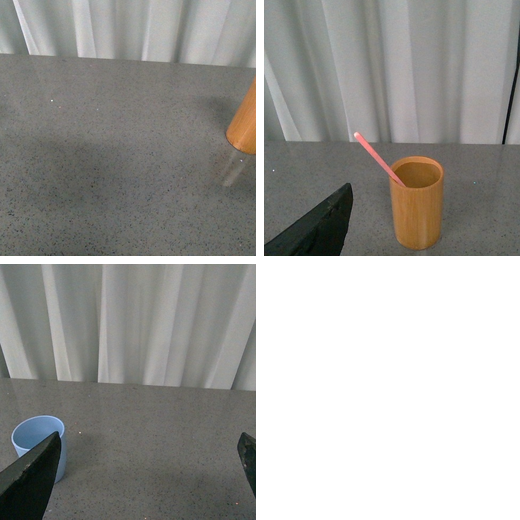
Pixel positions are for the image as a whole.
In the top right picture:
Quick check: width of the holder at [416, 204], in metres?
0.074

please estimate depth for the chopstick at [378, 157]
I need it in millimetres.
301

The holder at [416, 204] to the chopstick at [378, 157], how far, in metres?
0.084

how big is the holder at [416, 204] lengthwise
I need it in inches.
5.8

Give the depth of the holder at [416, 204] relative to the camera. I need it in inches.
12.6

